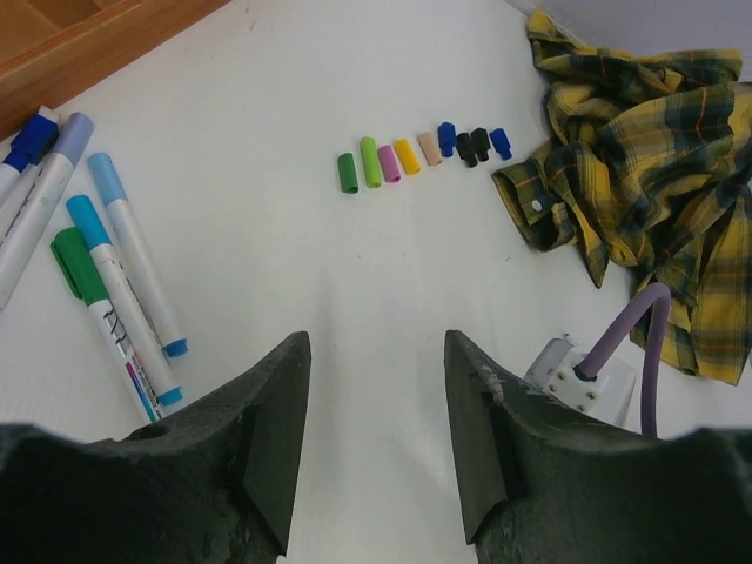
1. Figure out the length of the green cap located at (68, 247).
Roughly 4cm at its longest.
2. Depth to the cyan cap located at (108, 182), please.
Estimated at 25cm.
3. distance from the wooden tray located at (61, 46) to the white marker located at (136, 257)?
approx 11cm
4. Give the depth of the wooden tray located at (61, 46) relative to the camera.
It's about 22cm away.
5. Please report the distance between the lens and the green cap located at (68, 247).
23cm from the camera.
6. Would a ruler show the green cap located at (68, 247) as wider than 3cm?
No
